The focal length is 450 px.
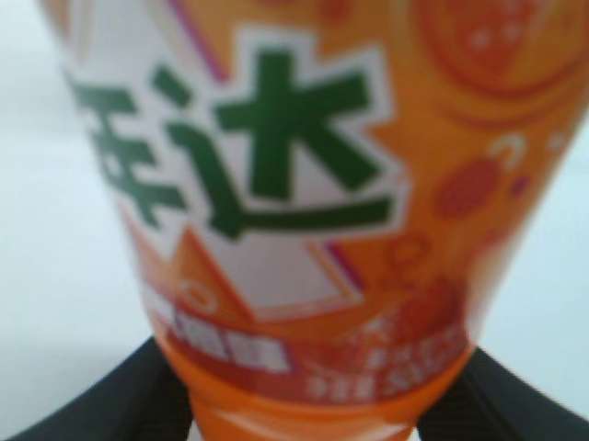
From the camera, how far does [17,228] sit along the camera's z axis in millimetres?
218

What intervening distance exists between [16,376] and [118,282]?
4.9cm

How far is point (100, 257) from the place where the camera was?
0.680 feet

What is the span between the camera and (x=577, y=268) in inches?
8.22

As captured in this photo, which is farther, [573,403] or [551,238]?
[551,238]

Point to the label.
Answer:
[277,185]

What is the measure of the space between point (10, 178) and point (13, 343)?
106 mm

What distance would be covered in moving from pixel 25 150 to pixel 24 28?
14.6 cm

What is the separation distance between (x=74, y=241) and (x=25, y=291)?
3.1 cm

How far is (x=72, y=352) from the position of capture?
173 millimetres

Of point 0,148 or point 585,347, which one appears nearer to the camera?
point 585,347

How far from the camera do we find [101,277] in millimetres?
198

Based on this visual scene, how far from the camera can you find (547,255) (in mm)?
215

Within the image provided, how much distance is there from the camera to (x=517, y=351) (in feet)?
0.585

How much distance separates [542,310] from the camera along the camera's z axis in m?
0.192

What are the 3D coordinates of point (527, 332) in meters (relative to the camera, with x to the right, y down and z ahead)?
(0.094, 0.051, 0.185)

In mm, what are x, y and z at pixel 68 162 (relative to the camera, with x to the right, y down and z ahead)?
(-127, -24, 256)
